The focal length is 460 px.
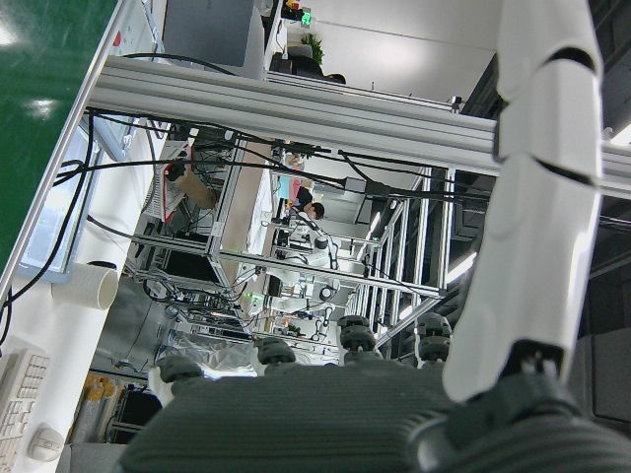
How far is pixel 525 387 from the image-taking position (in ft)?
0.214

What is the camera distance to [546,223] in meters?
0.070

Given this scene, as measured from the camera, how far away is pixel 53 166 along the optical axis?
35.5 cm

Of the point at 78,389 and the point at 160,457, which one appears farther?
the point at 78,389

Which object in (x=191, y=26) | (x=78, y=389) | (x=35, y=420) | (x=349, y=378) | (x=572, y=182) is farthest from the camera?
(x=191, y=26)

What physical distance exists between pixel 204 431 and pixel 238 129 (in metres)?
0.501

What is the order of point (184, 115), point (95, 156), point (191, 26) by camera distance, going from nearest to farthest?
point (184, 115), point (95, 156), point (191, 26)

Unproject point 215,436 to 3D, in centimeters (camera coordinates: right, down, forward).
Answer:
(-1.7, 3.3, 7.7)

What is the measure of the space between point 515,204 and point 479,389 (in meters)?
0.030

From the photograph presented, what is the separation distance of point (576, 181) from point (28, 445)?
1.106 meters

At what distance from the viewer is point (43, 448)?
0.917 meters

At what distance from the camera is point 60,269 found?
2.783ft

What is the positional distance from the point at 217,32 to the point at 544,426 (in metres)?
1.282

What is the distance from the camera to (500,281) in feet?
0.236

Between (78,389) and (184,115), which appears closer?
(184,115)

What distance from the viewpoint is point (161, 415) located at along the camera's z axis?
0.276 feet

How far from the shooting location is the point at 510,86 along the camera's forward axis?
0.273ft

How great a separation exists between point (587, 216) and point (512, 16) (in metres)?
0.043

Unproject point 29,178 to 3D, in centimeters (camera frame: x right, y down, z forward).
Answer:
(-20.5, -4.4, 32.5)

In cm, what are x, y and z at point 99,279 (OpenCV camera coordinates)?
(-42.7, 7.8, 89.6)

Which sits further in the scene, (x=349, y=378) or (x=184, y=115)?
(x=184, y=115)

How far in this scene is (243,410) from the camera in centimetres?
8.3
